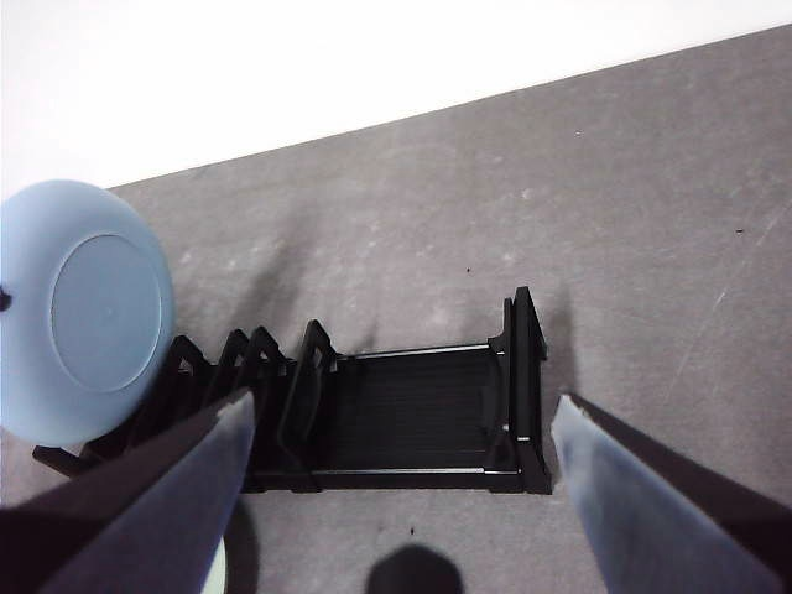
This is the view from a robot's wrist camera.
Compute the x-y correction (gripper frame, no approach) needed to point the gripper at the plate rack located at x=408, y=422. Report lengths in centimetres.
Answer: right by 0 centimeters; down by 18 centimeters
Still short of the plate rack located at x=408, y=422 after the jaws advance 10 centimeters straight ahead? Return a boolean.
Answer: true
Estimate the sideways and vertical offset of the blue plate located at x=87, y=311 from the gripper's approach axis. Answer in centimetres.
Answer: left by 21 centimeters; down by 7 centimeters
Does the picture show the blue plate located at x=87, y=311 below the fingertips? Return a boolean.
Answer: false
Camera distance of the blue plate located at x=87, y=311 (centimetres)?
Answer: 38 centimeters
